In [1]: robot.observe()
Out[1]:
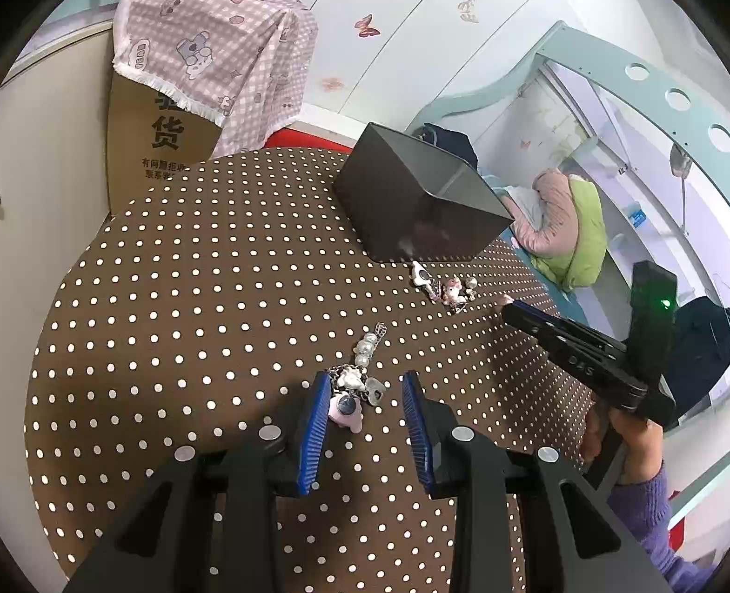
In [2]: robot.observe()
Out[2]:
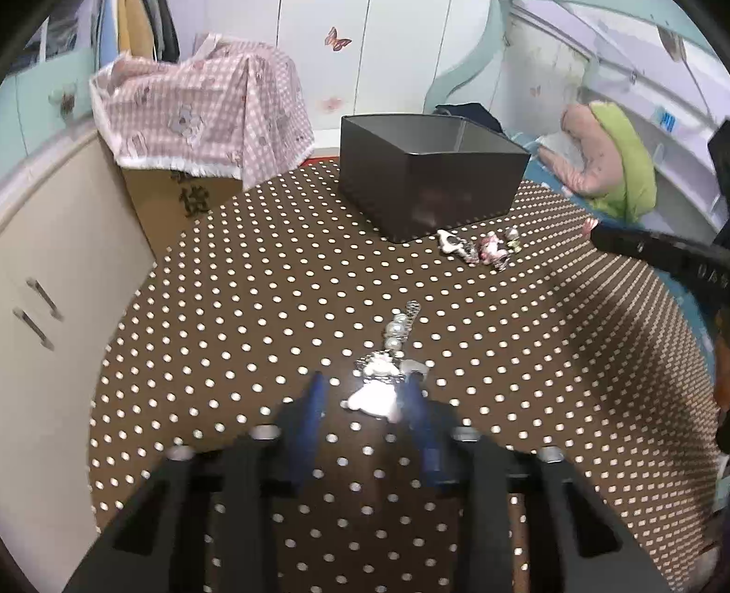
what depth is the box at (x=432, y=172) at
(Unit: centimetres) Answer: 16.7 cm.
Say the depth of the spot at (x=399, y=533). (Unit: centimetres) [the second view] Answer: 8.7 cm.
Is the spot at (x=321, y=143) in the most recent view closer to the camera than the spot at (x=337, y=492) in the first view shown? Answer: No.
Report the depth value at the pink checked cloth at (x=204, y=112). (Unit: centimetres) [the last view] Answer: 49.8 cm.
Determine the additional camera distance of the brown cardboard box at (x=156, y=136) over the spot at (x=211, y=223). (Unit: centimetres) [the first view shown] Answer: 39.0 cm.
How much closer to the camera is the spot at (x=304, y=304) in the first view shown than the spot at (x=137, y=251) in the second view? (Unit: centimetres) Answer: 54.0 cm.
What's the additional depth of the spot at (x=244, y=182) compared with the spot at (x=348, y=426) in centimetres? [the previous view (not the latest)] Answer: 6.5 cm.
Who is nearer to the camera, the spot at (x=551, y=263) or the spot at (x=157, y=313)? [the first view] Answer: The spot at (x=157, y=313).
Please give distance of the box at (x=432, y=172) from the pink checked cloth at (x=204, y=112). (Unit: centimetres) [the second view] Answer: 64.6 cm.
